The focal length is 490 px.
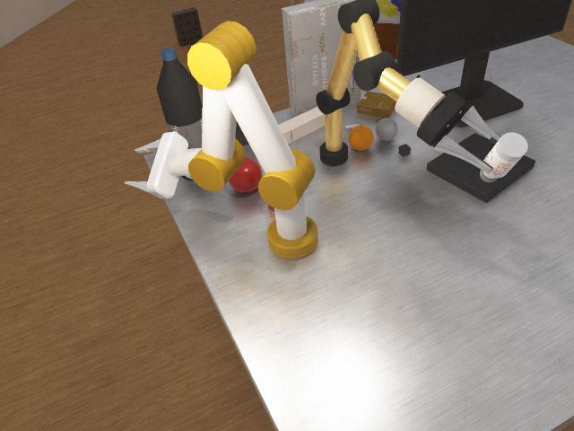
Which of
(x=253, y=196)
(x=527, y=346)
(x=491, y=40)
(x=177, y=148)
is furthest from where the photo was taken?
(x=491, y=40)

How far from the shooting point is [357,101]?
4.598ft

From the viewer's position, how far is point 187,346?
70.09 inches

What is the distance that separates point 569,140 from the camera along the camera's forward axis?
47.05 inches

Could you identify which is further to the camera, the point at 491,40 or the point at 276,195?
the point at 491,40

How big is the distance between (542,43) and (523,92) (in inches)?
13.46

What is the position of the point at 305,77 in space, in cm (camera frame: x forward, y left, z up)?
(128.7, -4.8, 36.2)

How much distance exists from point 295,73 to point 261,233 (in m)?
0.470

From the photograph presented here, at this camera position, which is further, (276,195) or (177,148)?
(177,148)

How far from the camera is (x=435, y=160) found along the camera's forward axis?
1146mm

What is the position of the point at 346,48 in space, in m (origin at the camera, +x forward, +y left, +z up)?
(0.958, -0.117, 0.328)

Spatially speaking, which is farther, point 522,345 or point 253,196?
point 253,196

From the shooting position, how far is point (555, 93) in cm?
135.6

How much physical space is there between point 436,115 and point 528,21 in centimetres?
66.3

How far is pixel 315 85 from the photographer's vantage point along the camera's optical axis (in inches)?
51.74

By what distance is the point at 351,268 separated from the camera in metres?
0.952

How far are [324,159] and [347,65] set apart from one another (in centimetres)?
25.8

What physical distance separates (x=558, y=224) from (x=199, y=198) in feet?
2.532

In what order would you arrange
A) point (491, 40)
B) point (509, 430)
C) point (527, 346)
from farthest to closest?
point (491, 40)
point (527, 346)
point (509, 430)

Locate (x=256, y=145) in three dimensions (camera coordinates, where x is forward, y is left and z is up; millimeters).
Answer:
(841, 53, 119)

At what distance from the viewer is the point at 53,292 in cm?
202.1

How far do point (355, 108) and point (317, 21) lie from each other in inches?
10.91

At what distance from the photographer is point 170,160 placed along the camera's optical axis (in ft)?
3.230
